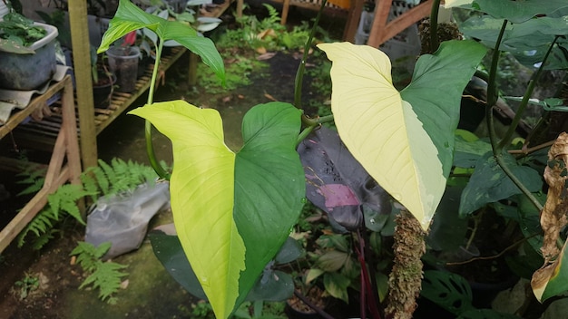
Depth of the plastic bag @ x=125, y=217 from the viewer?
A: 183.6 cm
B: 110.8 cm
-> A
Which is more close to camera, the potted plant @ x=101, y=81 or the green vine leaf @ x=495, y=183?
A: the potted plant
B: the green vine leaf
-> B
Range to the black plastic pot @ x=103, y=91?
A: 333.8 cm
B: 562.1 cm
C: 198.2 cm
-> C
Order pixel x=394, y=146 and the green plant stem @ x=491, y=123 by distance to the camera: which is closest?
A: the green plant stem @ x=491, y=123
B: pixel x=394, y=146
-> B
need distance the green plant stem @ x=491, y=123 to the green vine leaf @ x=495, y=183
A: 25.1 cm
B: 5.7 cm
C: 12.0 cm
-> C
